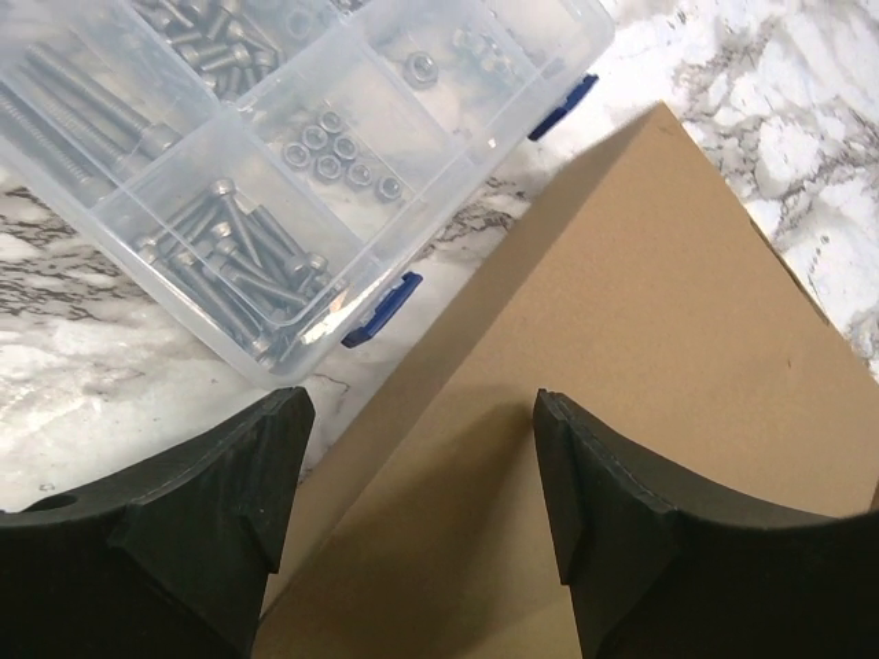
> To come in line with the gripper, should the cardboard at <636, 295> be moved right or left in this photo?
Left
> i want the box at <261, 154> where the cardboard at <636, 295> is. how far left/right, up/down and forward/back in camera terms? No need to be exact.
Right: 5 inches; down: 2 inches; back: 1 inch
